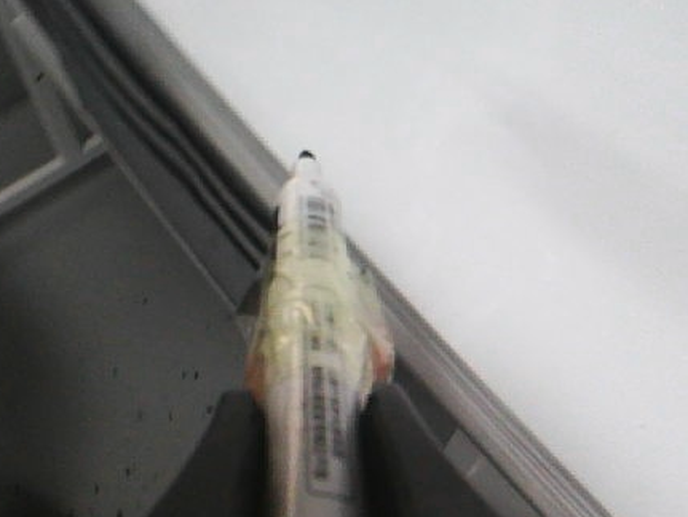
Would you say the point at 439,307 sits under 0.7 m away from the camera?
Yes
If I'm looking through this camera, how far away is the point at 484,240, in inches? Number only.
11.3
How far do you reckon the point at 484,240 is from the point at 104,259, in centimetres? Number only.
104.6
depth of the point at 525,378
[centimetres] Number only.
28.9
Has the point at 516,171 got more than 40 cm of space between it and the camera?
No
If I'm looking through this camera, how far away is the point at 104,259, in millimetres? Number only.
1239
